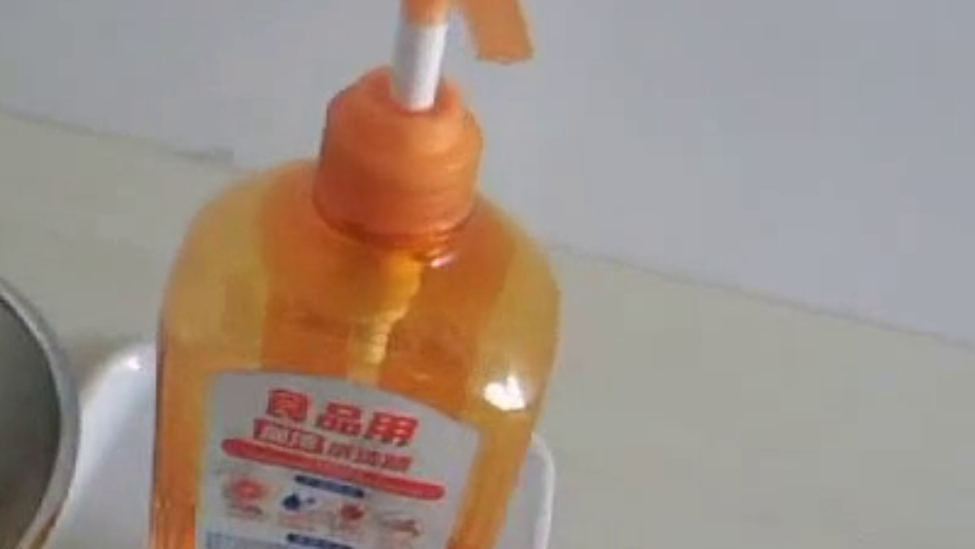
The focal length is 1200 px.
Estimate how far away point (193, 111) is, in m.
0.626
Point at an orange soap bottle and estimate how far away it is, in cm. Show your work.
Location: (359, 313)
Opposite edges: (174, 272), (544, 387)
Size in pixels = √((544 − 174)² + (387 − 272)²) = 387 px
True size ≈ 9.3 cm
Distance = focal length × true size / size in pixels = 1200 × 9.3 / 387 = 28.8 cm
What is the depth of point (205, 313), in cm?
27.8
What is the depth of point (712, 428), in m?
0.584
